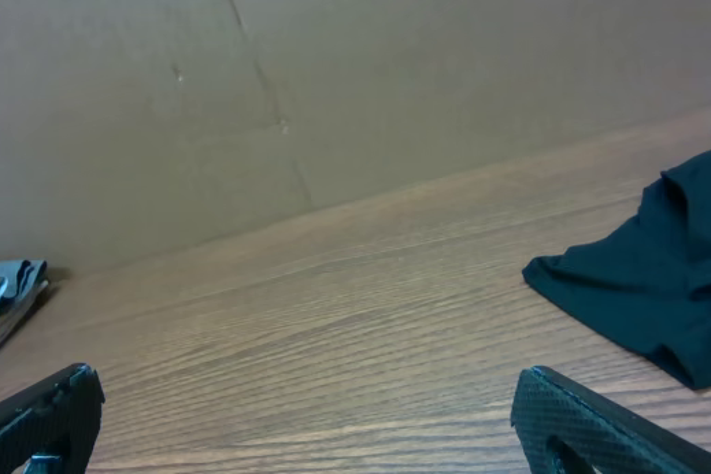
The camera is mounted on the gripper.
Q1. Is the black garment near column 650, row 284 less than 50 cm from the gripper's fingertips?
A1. Yes

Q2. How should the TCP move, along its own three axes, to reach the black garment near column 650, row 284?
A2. Right by 24.2 cm, down by 9.6 cm, forward by 19.7 cm

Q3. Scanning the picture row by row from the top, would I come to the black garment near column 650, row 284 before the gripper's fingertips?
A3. Yes

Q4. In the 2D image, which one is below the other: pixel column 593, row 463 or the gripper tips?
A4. Pixel column 593, row 463

